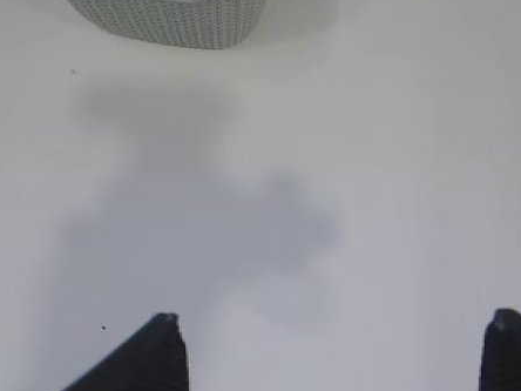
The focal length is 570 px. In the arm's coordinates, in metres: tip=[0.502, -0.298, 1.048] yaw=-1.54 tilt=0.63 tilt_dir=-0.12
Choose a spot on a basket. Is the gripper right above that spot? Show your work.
Basket: at (203, 17)
Where the gripper would land: (279, 324)
Offset right in the picture ≈ -0.052 m
Offset up in the picture ≈ 0.194 m
Picture right, in the arm's axes = (cos(yaw), sin(yaw)) = (cos(-1.54), sin(-1.54)) = (0.031, -1.000)
Picture up, in the arm's axes = (-sin(yaw), cos(yaw)) = (1.000, 0.031)
Move = offset right × picture right + offset up × picture up = -0.052 × (0.031, -1.000) + 0.194 × (1.000, 0.031) = (0.192, 0.058) m
Goal = tip + move = (0.502, -0.298) + (0.192, 0.058) = (0.694, -0.240) m
Length of the move = √(0.192² + 0.058²) = 0.201 m
Lined up (within 0.02 m)? 0.201 ≥ 0.02, so no
